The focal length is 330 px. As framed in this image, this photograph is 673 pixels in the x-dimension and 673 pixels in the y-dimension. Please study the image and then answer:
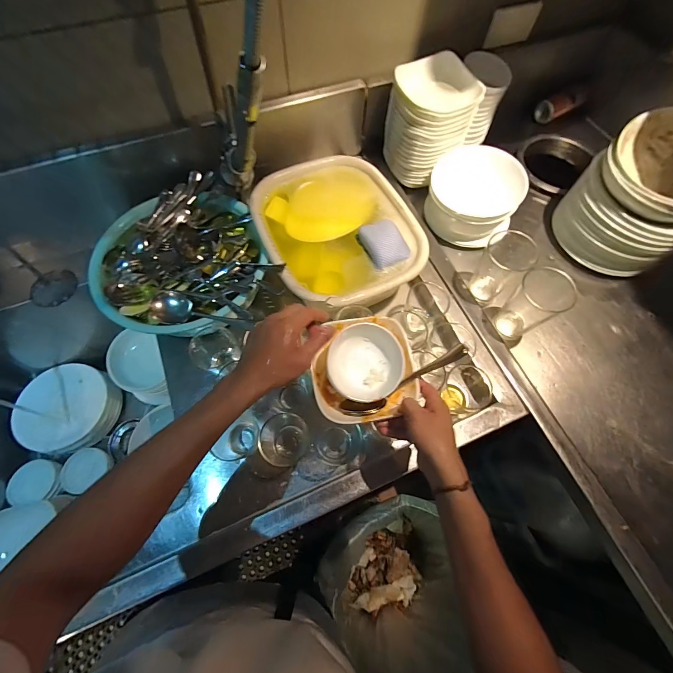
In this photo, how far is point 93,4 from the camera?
46.0 centimetres

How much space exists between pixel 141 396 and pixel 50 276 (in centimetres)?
39.2

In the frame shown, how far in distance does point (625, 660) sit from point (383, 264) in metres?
1.259

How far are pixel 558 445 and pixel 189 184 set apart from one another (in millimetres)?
852

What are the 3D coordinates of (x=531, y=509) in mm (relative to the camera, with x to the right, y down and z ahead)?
(577, 514, 966)

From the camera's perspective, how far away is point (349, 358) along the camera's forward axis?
48.4 cm

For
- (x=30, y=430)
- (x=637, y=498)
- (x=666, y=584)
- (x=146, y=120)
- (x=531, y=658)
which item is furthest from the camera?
(x=30, y=430)

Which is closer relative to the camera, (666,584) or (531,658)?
(531,658)

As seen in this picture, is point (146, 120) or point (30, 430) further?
point (30, 430)

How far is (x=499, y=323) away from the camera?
67.1 centimetres

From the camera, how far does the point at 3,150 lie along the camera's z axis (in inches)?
22.28

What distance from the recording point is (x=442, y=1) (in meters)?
0.627

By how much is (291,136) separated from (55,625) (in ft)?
2.739

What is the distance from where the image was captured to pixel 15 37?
0.444 meters

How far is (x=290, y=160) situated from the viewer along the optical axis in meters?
0.784

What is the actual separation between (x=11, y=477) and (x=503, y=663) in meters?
1.093

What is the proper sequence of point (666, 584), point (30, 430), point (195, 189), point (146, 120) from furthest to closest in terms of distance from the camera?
1. point (30, 430)
2. point (195, 189)
3. point (146, 120)
4. point (666, 584)

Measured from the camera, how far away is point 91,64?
1.666 ft

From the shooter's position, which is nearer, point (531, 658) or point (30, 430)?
point (531, 658)

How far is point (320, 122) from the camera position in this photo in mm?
728

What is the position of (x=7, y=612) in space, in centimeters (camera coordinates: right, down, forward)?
(-22.9, 19.2, 22.6)

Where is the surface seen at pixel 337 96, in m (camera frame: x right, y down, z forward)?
(0.001, -0.509, 0.690)

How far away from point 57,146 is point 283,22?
0.452m
